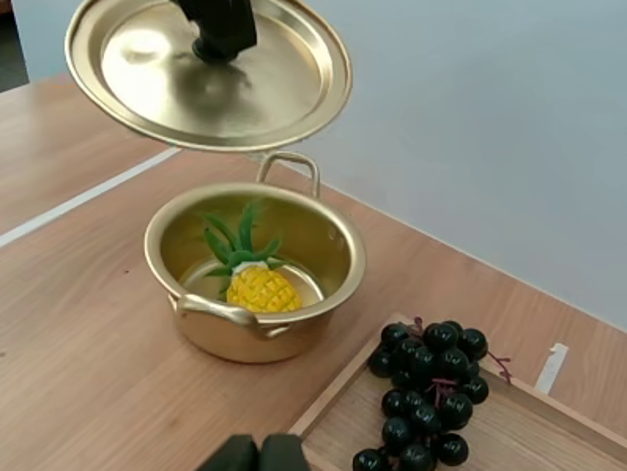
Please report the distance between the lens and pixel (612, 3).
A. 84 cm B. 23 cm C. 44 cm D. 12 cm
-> C. 44 cm
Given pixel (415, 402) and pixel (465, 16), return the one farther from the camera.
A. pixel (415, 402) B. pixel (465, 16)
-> B. pixel (465, 16)
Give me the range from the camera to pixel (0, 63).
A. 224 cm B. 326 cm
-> A. 224 cm
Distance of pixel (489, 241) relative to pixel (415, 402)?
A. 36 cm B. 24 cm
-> B. 24 cm
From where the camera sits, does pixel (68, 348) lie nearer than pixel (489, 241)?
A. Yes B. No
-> A. Yes
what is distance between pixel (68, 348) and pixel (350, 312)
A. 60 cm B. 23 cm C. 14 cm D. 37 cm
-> B. 23 cm
